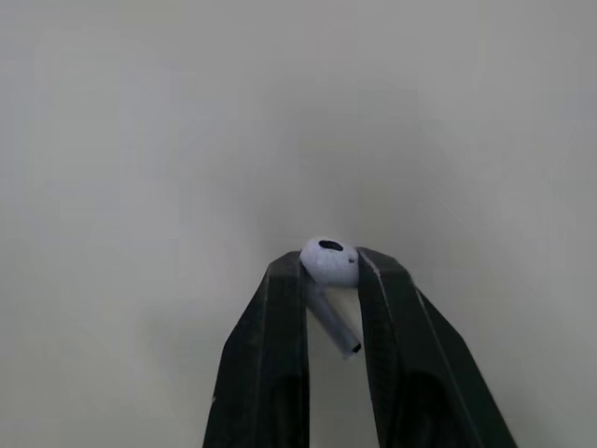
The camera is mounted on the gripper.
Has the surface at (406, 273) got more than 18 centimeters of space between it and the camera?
No.
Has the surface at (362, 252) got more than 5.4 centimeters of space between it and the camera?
Yes.
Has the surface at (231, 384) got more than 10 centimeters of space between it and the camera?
No.
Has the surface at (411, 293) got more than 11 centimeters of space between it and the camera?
No.
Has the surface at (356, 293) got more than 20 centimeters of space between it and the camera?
No.
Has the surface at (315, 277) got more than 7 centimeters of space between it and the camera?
Yes.
